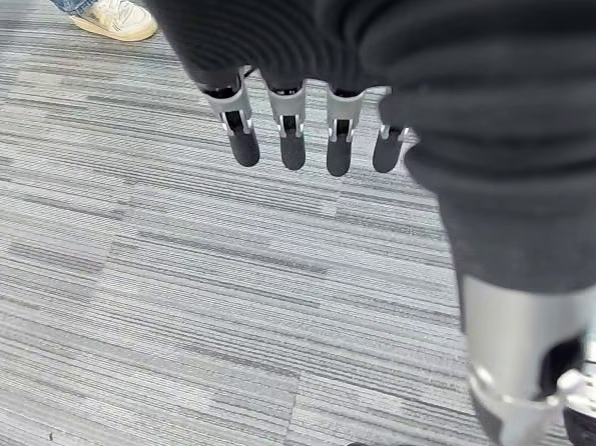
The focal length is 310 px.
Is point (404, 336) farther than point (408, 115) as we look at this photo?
Yes

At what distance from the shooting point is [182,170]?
2.284 feet

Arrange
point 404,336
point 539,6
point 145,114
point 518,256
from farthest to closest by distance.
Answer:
point 145,114, point 404,336, point 518,256, point 539,6

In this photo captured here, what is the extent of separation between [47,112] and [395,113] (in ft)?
3.219

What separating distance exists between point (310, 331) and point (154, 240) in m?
0.366

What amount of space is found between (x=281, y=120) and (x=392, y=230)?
463 mm

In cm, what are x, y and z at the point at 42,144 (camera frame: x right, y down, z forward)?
(-59.8, -18.3, 75.5)

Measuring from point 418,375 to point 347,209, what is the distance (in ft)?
1.044

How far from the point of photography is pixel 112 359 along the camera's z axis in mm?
588

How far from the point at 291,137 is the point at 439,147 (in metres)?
0.137

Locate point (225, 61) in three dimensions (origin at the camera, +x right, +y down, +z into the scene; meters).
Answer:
(-0.019, -0.042, 0.084)

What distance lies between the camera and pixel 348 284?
1.877 ft

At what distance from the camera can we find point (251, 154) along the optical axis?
17.6 centimetres

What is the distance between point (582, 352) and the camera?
8.4 centimetres

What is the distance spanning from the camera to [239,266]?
24.12 inches

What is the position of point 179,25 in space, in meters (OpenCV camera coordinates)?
(-0.026, -0.044, 0.073)

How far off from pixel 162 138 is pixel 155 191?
0.423 feet

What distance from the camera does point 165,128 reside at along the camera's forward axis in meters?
0.732

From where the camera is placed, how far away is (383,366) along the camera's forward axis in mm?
528

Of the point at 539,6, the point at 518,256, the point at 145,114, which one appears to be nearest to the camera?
the point at 539,6

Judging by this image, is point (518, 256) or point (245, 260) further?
point (245, 260)

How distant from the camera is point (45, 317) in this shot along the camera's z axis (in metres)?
0.625

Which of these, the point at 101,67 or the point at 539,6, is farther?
the point at 101,67
